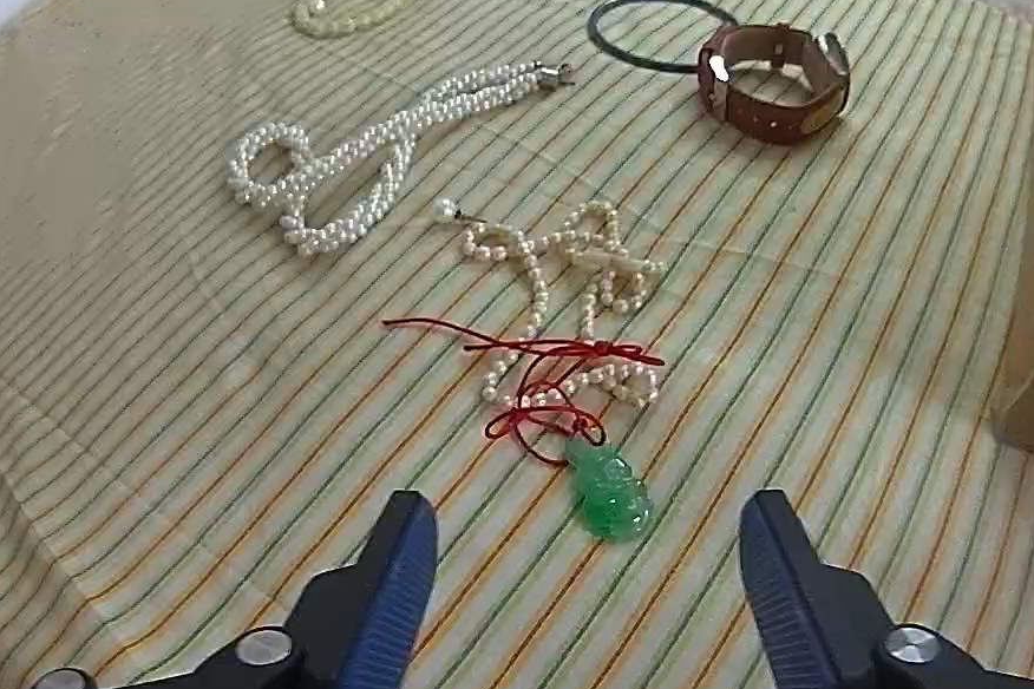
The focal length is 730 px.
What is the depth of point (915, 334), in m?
0.20
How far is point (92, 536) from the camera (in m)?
0.16
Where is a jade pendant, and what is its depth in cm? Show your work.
Location: (613, 502)
Edges: (600, 446), (621, 538)
Apparent size = sqrt((621 - 600)^2 + (538 - 446)^2) = 94 px
Real size: about 2.3 cm
Depth = focal length * real size / apparent size = 730 * 2.3 / 94 = 17.9 cm
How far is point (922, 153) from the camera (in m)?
0.24
